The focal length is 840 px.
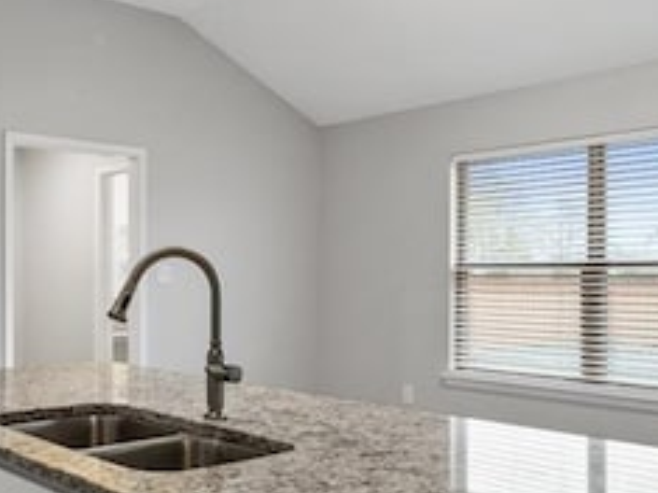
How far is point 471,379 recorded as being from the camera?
584 centimetres

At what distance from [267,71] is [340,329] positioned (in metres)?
2.01

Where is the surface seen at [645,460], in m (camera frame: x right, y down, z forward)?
(0.58, 0.41, 1.74)

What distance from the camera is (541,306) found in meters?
5.62

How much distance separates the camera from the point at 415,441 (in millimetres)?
1813

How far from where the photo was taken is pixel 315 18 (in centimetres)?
542

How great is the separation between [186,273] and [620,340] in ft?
8.88

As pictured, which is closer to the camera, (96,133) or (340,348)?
(96,133)

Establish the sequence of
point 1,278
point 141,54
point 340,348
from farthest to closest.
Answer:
point 340,348, point 141,54, point 1,278

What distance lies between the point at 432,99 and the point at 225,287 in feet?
6.26

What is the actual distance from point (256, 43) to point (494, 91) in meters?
1.59

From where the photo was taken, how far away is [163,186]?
5.57 meters

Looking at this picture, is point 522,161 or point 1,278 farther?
point 522,161

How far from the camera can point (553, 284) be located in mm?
5573

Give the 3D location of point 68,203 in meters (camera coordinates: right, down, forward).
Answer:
(-2.26, -0.38, 6.96)

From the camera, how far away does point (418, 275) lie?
6.09 metres

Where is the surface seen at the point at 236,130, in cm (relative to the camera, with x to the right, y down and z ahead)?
(-69, -84, 606)

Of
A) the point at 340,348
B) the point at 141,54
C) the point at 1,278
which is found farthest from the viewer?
the point at 340,348

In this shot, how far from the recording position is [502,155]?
5747 mm

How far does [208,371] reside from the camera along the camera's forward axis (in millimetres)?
2006

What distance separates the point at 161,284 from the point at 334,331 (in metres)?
1.54

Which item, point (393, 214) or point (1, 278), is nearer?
point (1, 278)

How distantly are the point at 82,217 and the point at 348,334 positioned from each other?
8.04ft
